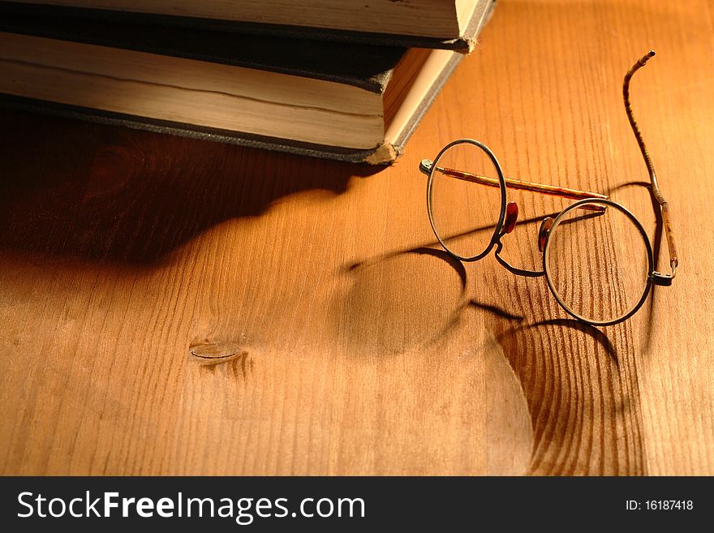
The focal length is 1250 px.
[request] Width of the round eyeglass lens at column 597, row 261 greater than 11 centimeters?
A. Yes
B. No
[reply] B
[request] The round eyeglass lens at column 597, row 261 — depth?
A. 323 centimeters
B. 166 centimeters
C. 44 centimeters
D. 85 centimeters
[reply] C
